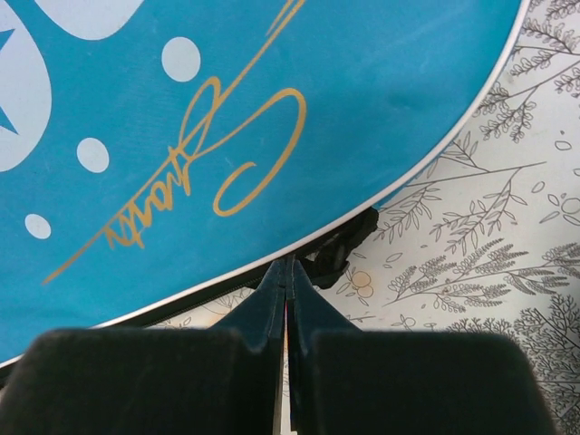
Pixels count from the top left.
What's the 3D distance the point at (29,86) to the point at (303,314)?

About 18.1 centimetres apart.

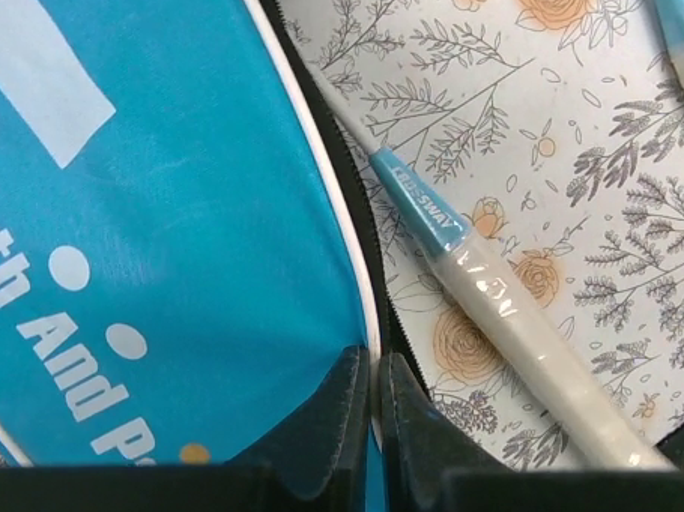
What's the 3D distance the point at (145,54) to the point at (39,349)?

About 8.2 centimetres apart.

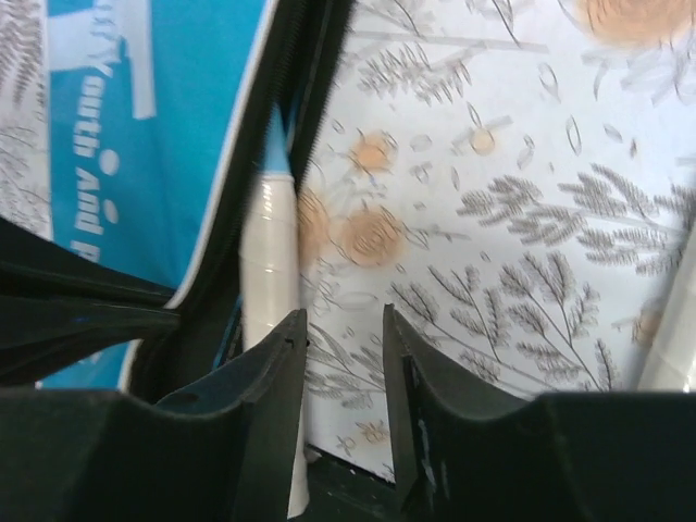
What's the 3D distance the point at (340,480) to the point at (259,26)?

About 21.7 centimetres apart.

